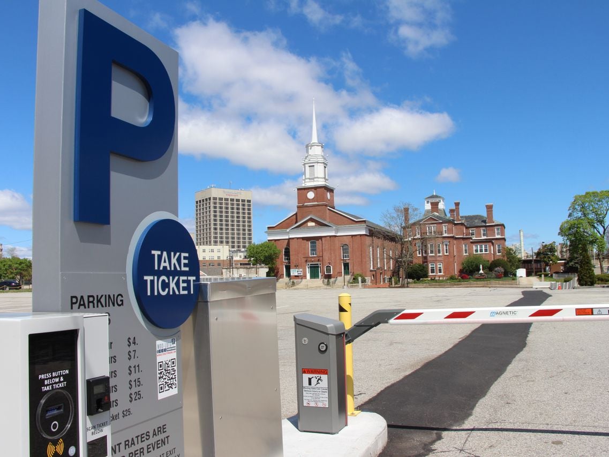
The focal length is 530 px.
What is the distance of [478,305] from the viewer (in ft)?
73.0

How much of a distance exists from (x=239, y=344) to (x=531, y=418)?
4001 millimetres

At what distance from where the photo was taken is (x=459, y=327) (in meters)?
14.9

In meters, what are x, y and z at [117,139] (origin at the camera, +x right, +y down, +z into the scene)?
(-0.98, -0.47, 2.76)

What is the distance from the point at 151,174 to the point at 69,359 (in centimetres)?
133

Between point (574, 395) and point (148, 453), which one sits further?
point (574, 395)

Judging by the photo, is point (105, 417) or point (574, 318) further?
point (574, 318)

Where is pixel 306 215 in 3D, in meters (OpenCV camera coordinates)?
(0.25, -1.93, 79.38)

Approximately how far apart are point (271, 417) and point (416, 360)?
244 inches

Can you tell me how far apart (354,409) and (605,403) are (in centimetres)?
324

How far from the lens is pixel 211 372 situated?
329 centimetres

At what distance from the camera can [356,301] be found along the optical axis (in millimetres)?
32438

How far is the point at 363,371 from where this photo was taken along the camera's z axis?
29.4 feet

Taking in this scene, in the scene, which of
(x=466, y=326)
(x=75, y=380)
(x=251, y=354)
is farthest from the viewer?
(x=466, y=326)

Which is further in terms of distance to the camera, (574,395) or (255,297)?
(574,395)

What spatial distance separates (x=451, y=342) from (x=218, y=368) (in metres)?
9.61

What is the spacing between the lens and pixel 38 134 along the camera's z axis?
2.50m

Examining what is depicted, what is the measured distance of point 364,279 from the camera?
7132cm

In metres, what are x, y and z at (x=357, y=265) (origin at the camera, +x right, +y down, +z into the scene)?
(7.55, 5.28, 74.88)

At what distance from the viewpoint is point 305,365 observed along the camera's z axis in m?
5.02

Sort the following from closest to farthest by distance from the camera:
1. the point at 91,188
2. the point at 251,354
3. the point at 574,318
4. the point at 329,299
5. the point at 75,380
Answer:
the point at 75,380 → the point at 91,188 → the point at 251,354 → the point at 574,318 → the point at 329,299

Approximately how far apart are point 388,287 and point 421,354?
54428 millimetres

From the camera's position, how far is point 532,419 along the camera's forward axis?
586cm
